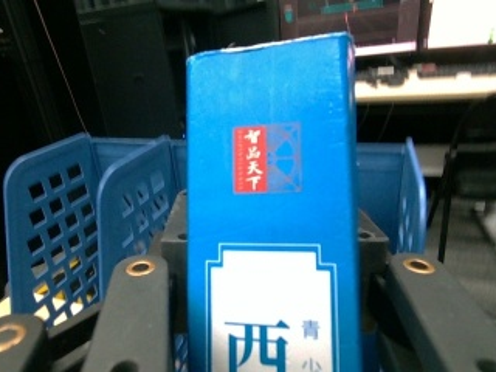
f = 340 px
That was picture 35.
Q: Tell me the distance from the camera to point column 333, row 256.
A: 7 centimeters
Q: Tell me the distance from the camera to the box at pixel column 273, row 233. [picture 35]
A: 7 centimeters
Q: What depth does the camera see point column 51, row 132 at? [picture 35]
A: 128 centimeters
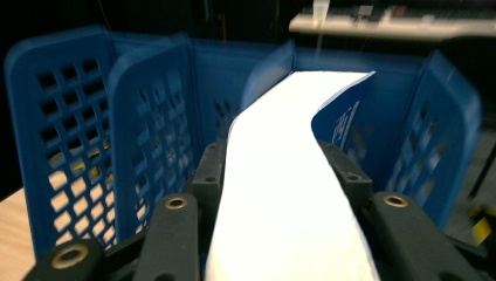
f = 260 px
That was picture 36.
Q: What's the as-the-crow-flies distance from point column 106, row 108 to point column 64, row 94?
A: 4 centimeters
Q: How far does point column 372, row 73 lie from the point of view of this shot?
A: 16 centimeters
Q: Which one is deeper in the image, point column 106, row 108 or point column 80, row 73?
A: Point column 106, row 108
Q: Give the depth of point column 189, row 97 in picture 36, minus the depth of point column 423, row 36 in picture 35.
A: -131 centimeters
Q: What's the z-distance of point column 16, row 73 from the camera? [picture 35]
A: 119 centimeters
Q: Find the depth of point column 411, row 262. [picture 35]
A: 7 centimeters
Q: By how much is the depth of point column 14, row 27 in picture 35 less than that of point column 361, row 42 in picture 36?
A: 54 centimeters
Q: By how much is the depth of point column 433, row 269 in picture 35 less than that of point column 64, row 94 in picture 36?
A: 12 centimeters
